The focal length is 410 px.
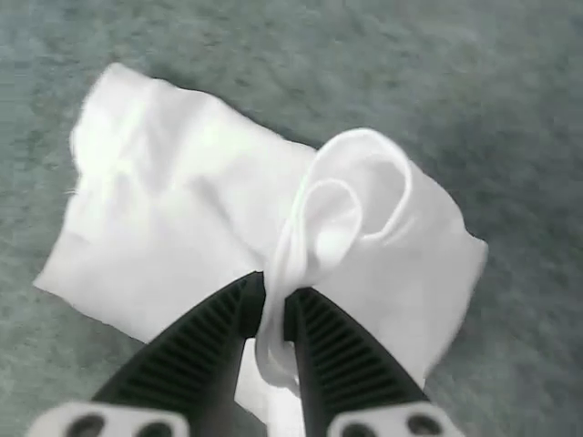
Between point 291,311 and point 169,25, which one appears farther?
point 169,25

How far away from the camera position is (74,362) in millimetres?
230

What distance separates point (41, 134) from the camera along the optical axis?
0.231m

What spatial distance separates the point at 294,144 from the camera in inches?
8.55

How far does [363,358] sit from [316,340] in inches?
0.50

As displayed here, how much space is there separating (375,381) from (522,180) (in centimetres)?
16.3

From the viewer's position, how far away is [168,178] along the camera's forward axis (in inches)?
8.60

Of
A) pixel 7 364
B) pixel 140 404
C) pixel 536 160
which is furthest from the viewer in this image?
pixel 7 364

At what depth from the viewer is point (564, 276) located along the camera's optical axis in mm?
206

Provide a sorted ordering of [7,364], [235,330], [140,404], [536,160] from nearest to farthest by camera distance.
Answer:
[140,404]
[235,330]
[536,160]
[7,364]

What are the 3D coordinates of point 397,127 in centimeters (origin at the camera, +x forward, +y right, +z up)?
(21.4, 5.0, 4.8)

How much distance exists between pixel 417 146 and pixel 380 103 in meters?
0.030

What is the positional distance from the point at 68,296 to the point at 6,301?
0.040 metres

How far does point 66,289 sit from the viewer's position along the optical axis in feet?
0.748

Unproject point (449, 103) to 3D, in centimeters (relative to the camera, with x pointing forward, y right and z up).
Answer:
(21.1, 7.6, 5.9)

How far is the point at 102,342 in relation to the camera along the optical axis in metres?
0.228

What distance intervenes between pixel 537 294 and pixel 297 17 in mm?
189

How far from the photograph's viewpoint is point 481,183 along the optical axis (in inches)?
8.25

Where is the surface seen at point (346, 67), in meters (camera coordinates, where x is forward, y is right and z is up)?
(0.216, 0.024, 0.080)

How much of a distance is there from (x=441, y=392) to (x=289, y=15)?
21.2cm

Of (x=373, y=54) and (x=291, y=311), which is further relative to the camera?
(x=373, y=54)

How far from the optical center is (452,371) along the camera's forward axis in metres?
0.210
